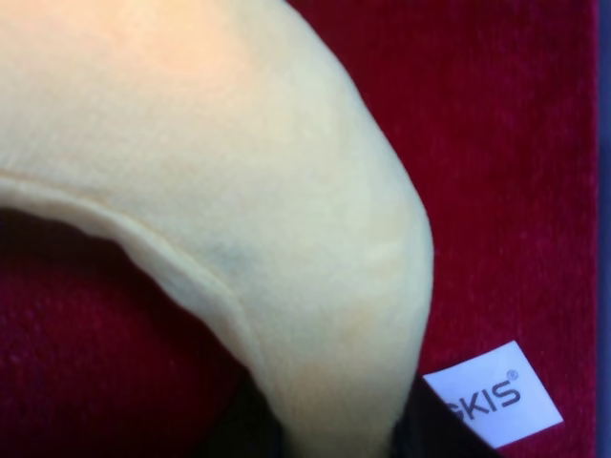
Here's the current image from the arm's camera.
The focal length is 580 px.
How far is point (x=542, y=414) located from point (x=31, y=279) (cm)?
Just about 11.7 centimeters.
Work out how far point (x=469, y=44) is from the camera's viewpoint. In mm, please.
I'd say 129 millimeters.
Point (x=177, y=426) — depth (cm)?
That's 12.3 centimeters.
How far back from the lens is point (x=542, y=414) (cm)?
Somewhere near 14.0 centimeters.
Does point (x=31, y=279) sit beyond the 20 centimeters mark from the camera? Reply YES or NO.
NO
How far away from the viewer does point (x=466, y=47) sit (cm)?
It's 12.9 centimeters away.
